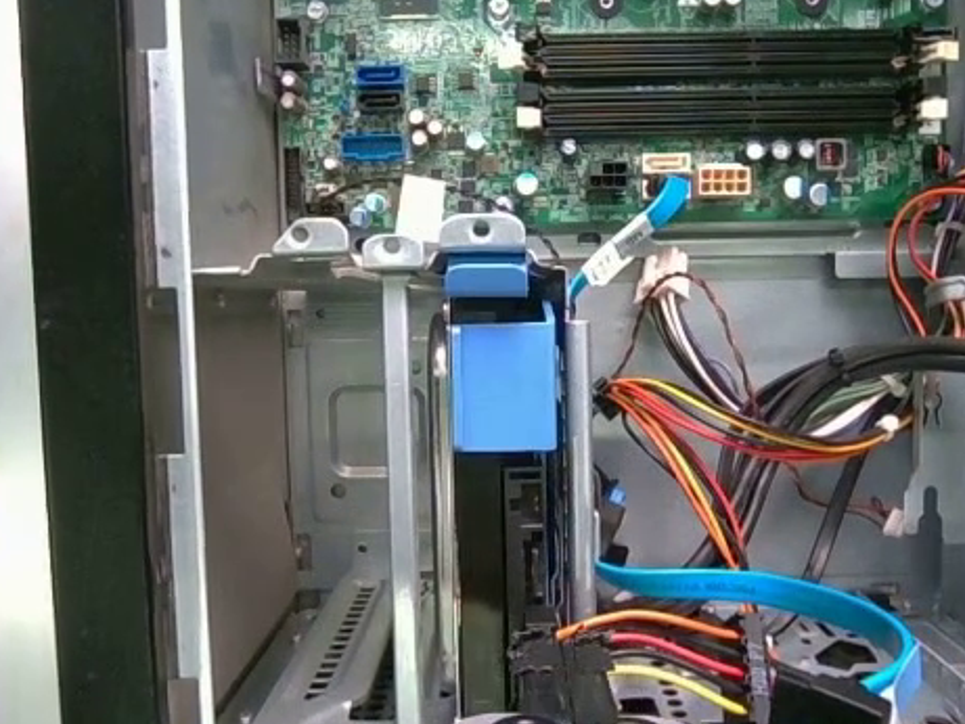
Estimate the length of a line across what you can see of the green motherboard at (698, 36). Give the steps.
True size ≈ 23.9 cm
Edges: (279, 36), (947, 36)
Apparent size = 947 − 279 = 668 px
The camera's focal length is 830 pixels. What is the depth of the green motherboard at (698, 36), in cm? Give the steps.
Distance from the camera = focal length × true size / apparent size = 830 × 23.9 / 668 = 29.7 cm
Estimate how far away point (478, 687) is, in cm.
17.8
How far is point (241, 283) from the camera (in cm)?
19.3
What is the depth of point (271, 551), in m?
0.29
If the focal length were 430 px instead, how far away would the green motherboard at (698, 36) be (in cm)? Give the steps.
Distance from the camera = focal length × true size / apparent size = 430 × 23.9 / 668 = 15.4 cm
